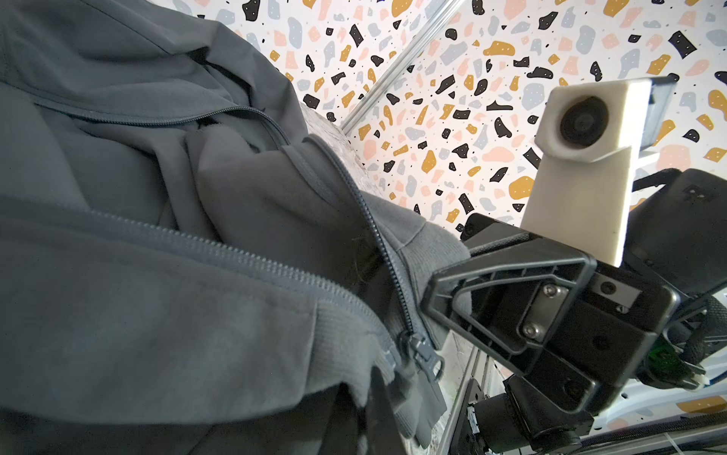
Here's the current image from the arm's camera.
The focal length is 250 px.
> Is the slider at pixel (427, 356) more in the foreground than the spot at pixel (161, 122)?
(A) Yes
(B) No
(A) Yes
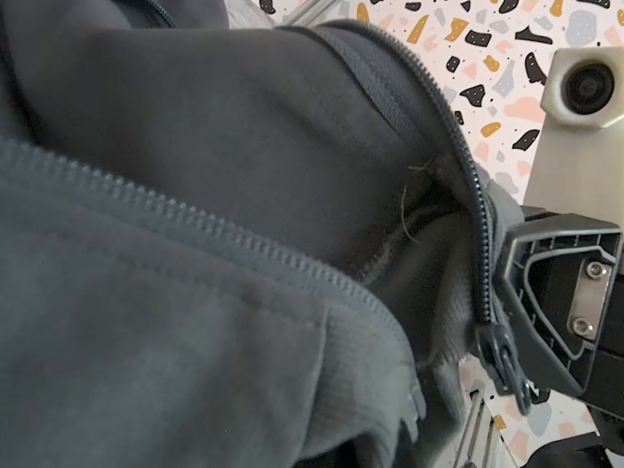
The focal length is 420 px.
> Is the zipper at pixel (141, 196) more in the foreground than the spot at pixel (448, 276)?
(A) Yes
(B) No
(A) Yes
